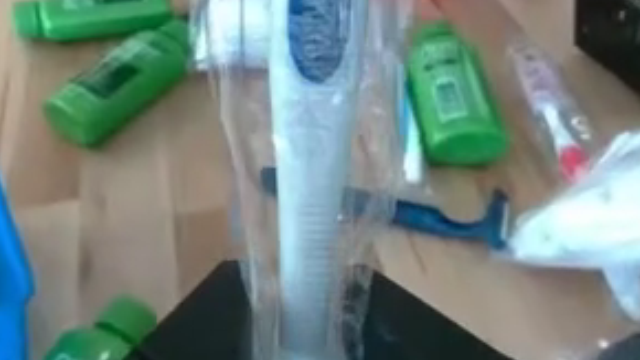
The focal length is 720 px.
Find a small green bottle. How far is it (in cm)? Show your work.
Position in the image: (98, 12)
Edges: (14, 22), (171, 2)
Size in pixels = √((171 - 14)² + (22 - 2)²) = 158 px
Actual size ≈ 9.9 cm
Distance = focal length · actual size / size in pixels = 720 · 9.9 / 158 = 45.1 cm
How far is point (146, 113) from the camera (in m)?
0.40
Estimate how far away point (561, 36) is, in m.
0.43
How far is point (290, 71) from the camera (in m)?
0.09
